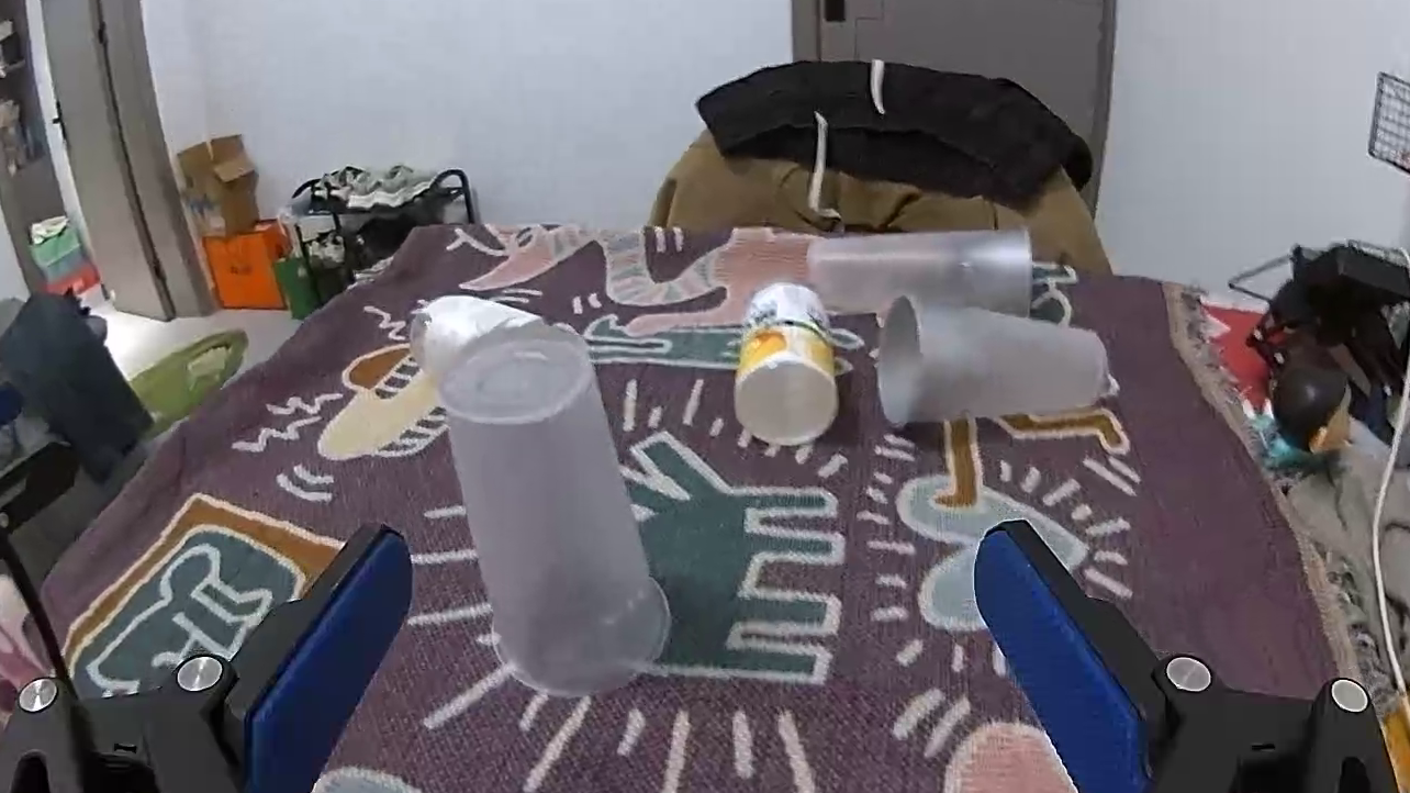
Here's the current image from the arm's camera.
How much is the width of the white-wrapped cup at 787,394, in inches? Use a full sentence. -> The real width of the white-wrapped cup at 787,394 is roughly 2.3 inches.
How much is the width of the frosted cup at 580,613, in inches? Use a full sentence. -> The real width of the frosted cup at 580,613 is roughly 2.5 inches.
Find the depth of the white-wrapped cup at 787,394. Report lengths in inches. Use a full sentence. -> Measured from the camera, the white-wrapped cup at 787,394 is 15.9 inches away.
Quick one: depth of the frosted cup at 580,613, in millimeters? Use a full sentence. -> The range from the camera to the frosted cup at 580,613 is 258 millimeters.
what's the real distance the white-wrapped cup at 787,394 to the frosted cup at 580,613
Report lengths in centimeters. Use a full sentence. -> The direct distance between the white-wrapped cup at 787,394 and the frosted cup at 580,613 works out to 19.6 centimeters.
